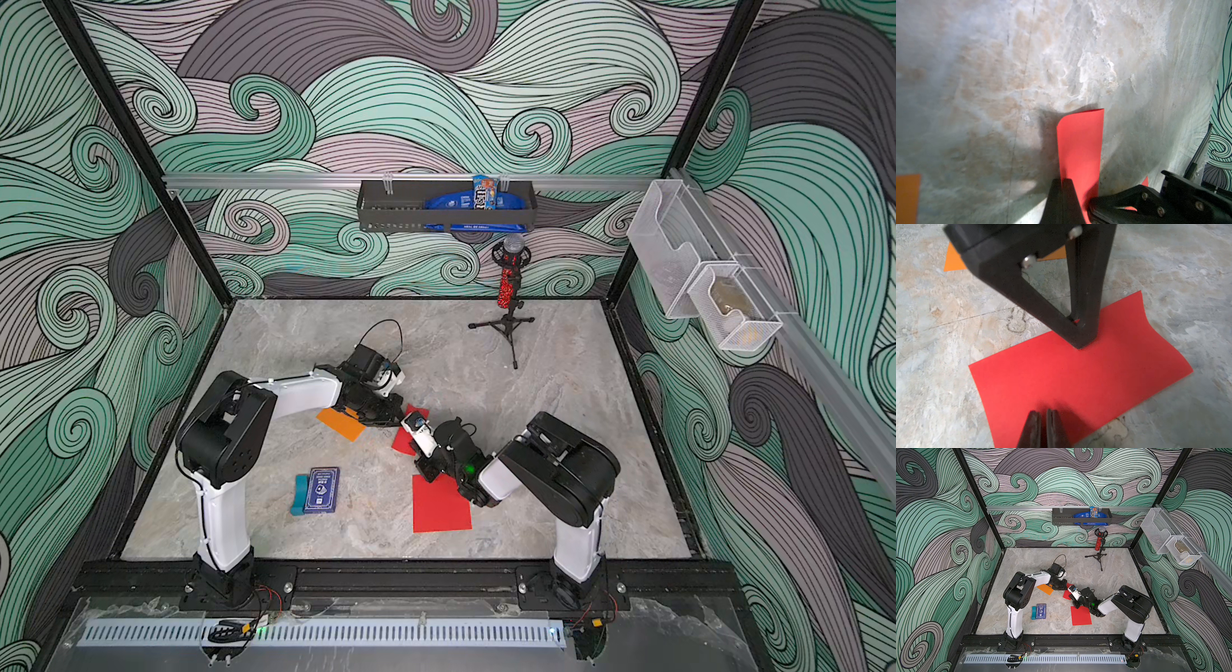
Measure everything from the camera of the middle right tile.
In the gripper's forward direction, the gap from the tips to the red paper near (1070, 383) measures 1.8 cm.
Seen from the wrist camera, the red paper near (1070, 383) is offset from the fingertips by 1.7 cm right.
